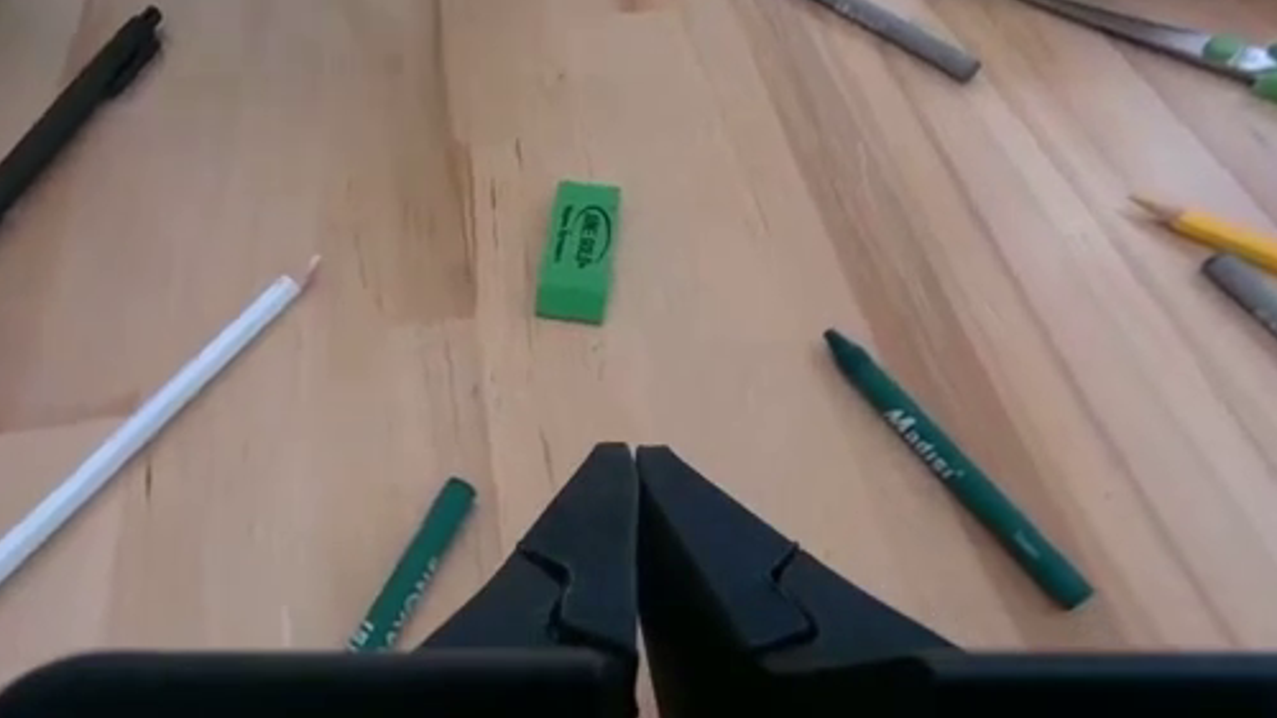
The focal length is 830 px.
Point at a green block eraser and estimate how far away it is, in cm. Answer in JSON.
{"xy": [578, 254], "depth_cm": 24.4}
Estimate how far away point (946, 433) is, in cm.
21.8
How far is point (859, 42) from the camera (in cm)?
31.5
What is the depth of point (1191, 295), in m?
0.245
